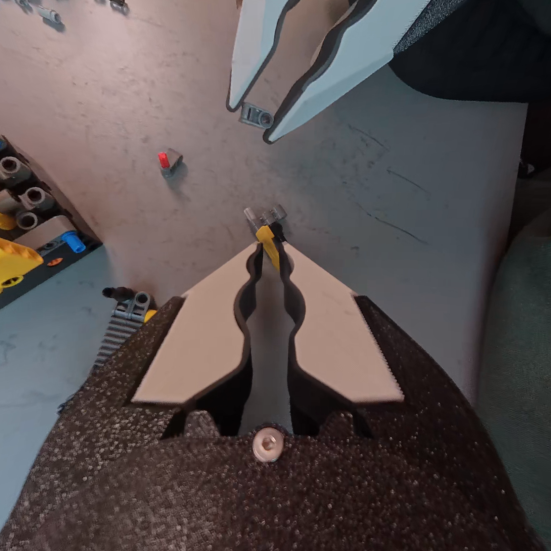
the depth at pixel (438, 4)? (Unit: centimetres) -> 10.9 cm.
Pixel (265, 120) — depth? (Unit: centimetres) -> 12.6 cm.
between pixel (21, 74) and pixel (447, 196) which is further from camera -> Pixel (447, 196).
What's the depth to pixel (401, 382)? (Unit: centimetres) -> 6.8 cm.
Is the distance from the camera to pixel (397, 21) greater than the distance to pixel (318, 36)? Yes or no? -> No.
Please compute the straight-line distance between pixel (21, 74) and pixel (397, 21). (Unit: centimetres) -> 19.4 cm.
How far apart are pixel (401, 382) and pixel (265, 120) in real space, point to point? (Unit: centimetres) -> 12.1 cm.
